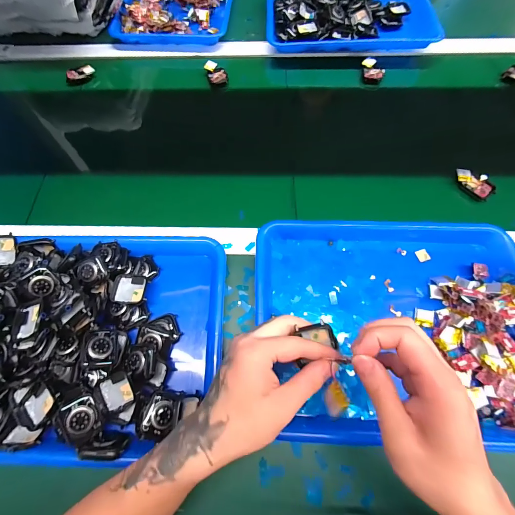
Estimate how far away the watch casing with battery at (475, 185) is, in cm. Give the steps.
Edges: (456, 181), (495, 191)
Real size: about 6.3 cm
Apparent size = sqrt((495 - 456)^2 + (191 - 181)^2) = 40 px
Focal length: about 290 px
Distance = focal length * real size / apparent size = 290 * 6.3 / 40 = 45.7 cm
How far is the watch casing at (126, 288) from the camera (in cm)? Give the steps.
Edges: (111, 288), (145, 288)
Real size: about 4.2 cm
Apparent size = 145 - 111 = 34 px
Distance = focal length * real size / apparent size = 290 * 4.2 / 34 = 35.8 cm
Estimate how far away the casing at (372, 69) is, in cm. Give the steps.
Edges: (373, 57), (373, 85)
Real size: about 5.3 cm
Apparent size = 85 - 57 = 28 px
Distance = focal length * real size / apparent size = 290 * 5.3 / 28 = 54.9 cm
